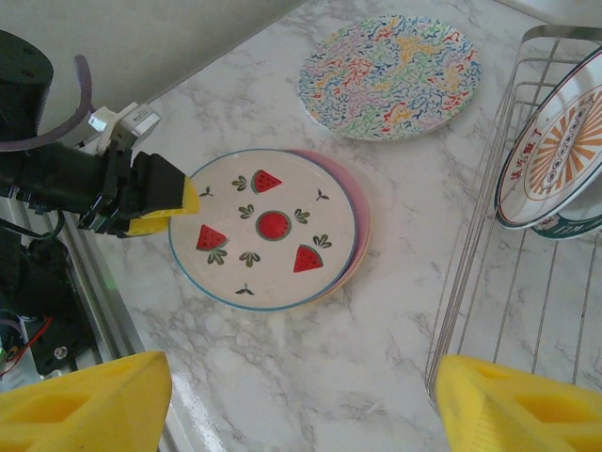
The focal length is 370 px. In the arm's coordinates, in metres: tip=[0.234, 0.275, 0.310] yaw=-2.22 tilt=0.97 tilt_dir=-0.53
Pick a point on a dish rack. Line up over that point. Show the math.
Dish rack: pixel (521, 300)
Where the gripper would land: (360, 426)
Error right in the picture ≈ 0.168 m
Error up in the picture ≈ 0.110 m
Picture right, in the arm's axes = (cos(yaw), sin(yaw)) = (cos(-2.22), sin(-2.22)) = (-0.605, -0.797)
Picture up, in the arm's axes = (-sin(yaw), cos(yaw)) = (0.797, -0.605)
Move = error right × picture right + error up × picture up = 0.168 × (-0.605, -0.797) + 0.110 × (0.797, -0.605) = (-0.014, -0.200) m
Goal = tip + move = (0.234, 0.275) + (-0.014, -0.200) = (0.220, 0.075) m
Length of the move = √((-0.014)² + (-0.200)²) = 0.200 m
Lined up before moving (within 0.02 m)? 0.200 ≥ 0.02, so no
